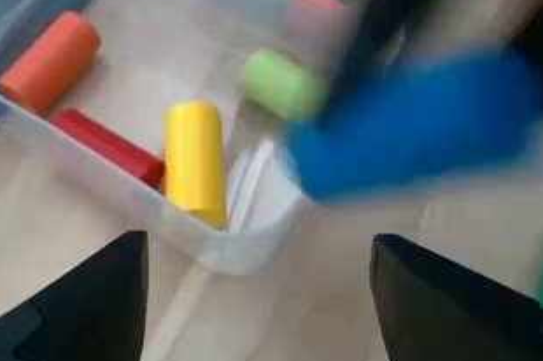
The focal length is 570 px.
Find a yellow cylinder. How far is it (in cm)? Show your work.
Position in the image: (195, 139)
Edges: (167, 167), (223, 163)
Apparent size = √((223 − 167)² + (167 − 163)²) = 56 px
Real size ≈ 2.8 cm
Depth = focal length × real size / apparent size = 570 × 2.8 / 56 = 28.5 cm
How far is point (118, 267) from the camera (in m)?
0.087
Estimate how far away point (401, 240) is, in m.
0.101
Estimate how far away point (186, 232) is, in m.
0.260
